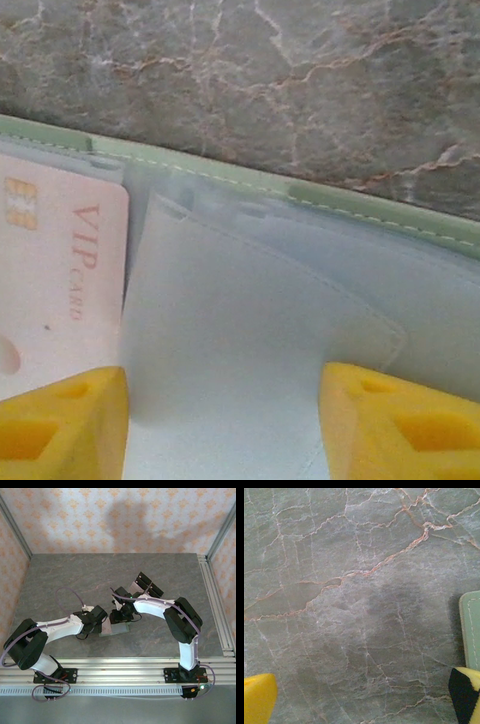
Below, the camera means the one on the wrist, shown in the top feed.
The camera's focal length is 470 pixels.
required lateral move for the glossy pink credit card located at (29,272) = left
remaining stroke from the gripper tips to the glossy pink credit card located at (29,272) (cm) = 2.7
